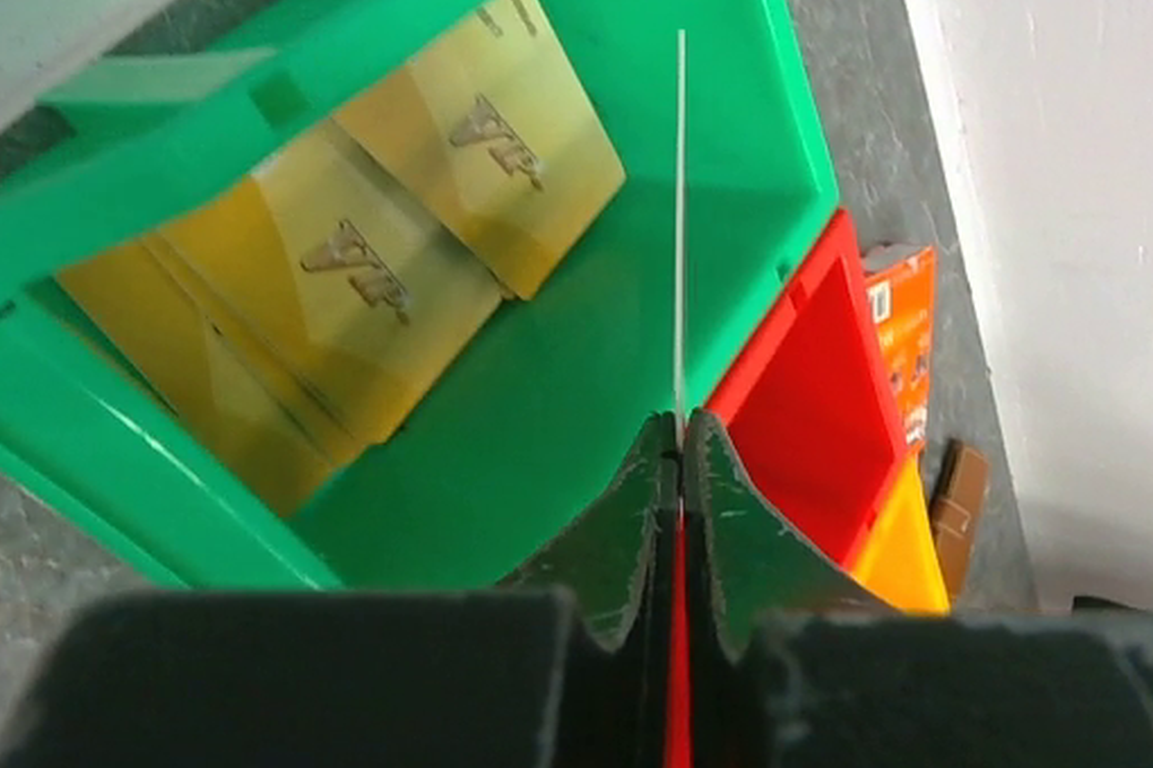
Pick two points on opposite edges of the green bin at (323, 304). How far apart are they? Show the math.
Actual span ≈ 17.9 cm
Edge pixels: (30, 490), (788, 11)
Span in the image = sqrt((788 - 30)^2 + (490 - 11)^2) = 897 px
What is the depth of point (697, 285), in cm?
23.2
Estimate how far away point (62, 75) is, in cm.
16.9
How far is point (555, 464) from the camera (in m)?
0.20
